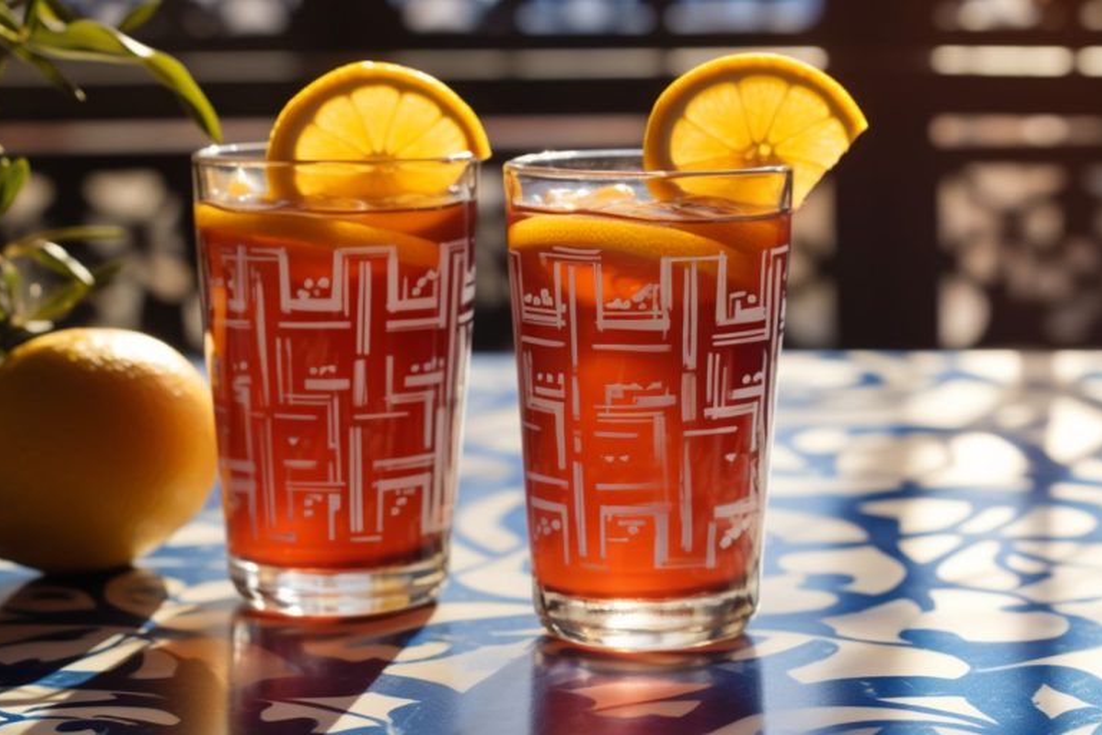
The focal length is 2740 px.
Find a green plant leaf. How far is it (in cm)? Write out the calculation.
Pixel: (129, 53)
Opposite edges: (38, 27), (217, 115)
Size in pixels = sqrt((217 - 38)^2 + (115 - 27)^2) = 199 px
Actual size ≈ 5.7 cm
Distance from the camera = focal length * actual size / size in pixels = 2740 * 5.7 / 199 = 78.5 cm
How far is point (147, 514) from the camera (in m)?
0.79
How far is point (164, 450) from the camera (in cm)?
79.1
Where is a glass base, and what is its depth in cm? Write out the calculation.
Pixel: (646, 619)
Opposite edges: (541, 619), (752, 613)
Size in pixels = sqrt((752 - 541)^2 + (619 - 613)^2) = 211 px
Actual size ≈ 5.6 cm
Distance from the camera = focal length * actual size / size in pixels = 2740 * 5.6 / 211 = 72.7 cm
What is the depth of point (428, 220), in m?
0.75
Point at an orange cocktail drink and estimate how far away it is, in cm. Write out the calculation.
Pixel: (660, 350)
Opposite edges: (607, 646), (718, 59)
Size in pixels = sqrt((718 - 607)^2 + (646 - 59)^2) = 597 px
Actual size ≈ 15.7 cm
Distance from the camera = focal length * actual size / size in pixels = 2740 * 15.7 / 597 = 72.1 cm
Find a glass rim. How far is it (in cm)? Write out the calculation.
Pixel: (633, 172)
Opposite edges: (504, 164), (789, 172)
Size in pixels = sqrt((789 - 504)^2 + (172 - 164)^2) = 285 px
Actual size ≈ 7.5 cm
Distance from the camera = focal length * actual size / size in pixels = 2740 * 7.5 / 285 = 72.1 cm
